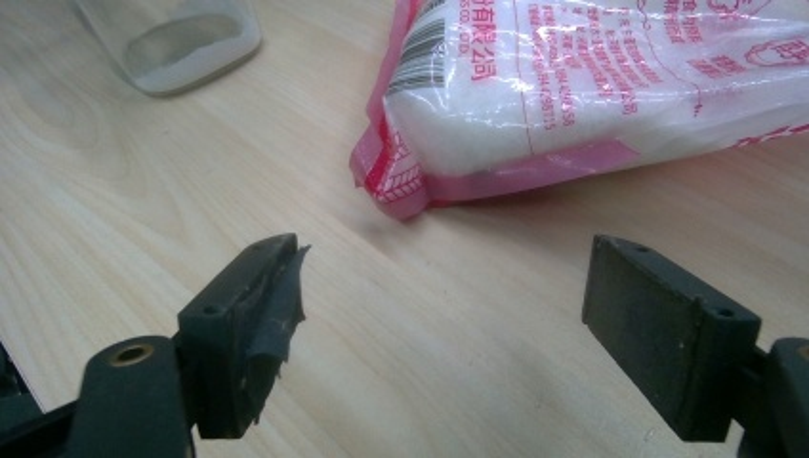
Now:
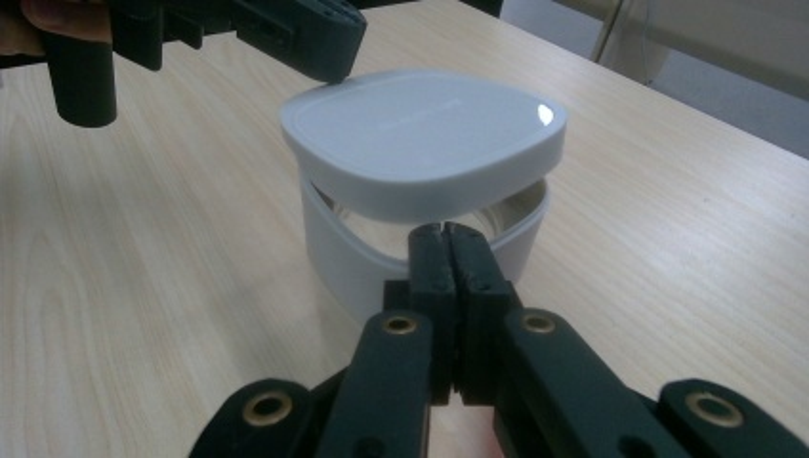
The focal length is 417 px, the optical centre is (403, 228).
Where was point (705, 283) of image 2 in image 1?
out of view
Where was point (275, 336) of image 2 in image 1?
[215, 30]
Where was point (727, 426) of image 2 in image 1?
on the gripper
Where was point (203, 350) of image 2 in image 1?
[156, 48]
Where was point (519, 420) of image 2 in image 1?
on the gripper
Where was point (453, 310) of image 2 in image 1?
on the gripper
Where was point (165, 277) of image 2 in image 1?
[107, 19]
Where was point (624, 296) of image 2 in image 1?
out of view
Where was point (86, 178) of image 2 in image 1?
out of view
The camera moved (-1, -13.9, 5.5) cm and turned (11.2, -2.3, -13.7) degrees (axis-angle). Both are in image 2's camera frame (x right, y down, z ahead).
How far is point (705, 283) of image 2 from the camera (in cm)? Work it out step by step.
In image 1: out of view, so can't triangulate
Depth by eye ≈ 25.0 cm
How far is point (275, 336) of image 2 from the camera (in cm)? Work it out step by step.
In image 1: (215, 30)
Lens distortion: small
With the camera's turn undone = (215, 30) rotated by (-11.2, 2.3, 13.7) degrees = (286, 91)
Shift in y = 91 - 336 = -245 px
Pixels from centre = 91 - 228 = -137 px
Depth = (focal length * move down - pixels from centre * move ahead) / shift = (417 * (-13.9) - (-137) * 5.5) / (-245) = (-5796.3 - (-753.5)) / (-245) = -5042.8 / (-245) = 20.6 cm
